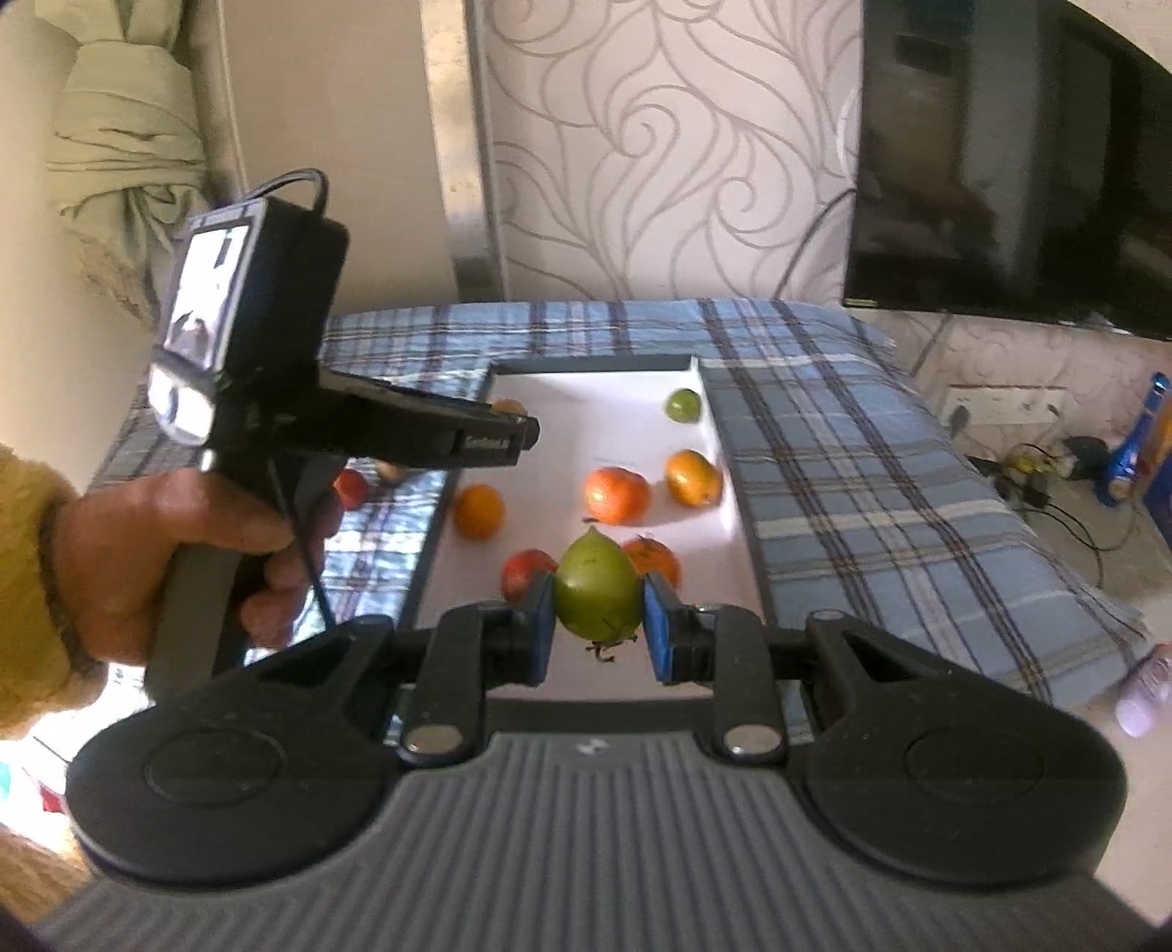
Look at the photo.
**Question:** Depth check: is the green fruit @ (595, 583) closer to or farther from the camera than the white tray @ (595, 418) is? Answer closer or farther.
**Answer:** Closer

**Question:** Going by the photo, to move the socket to where the green fruit @ (595, 583) is, would you go right or left?
**Answer:** Left

**Question:** For the socket, the stationary target, which direction must the orange fruit @ (477, 513) be moved horizontally in the image?
**Answer:** Right

